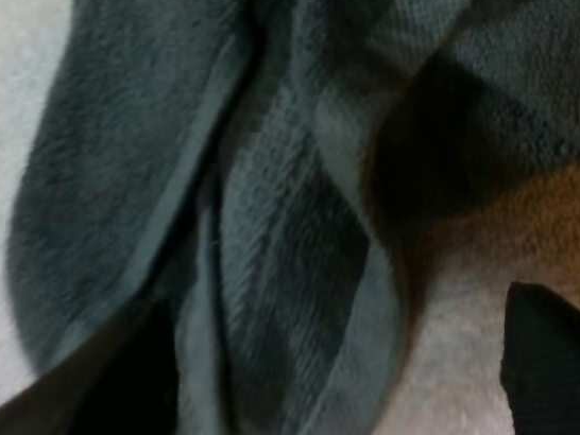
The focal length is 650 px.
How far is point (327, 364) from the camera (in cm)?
19.7
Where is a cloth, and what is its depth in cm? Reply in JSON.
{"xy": [356, 82], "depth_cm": 18.0}
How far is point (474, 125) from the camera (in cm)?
19.0
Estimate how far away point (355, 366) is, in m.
0.193
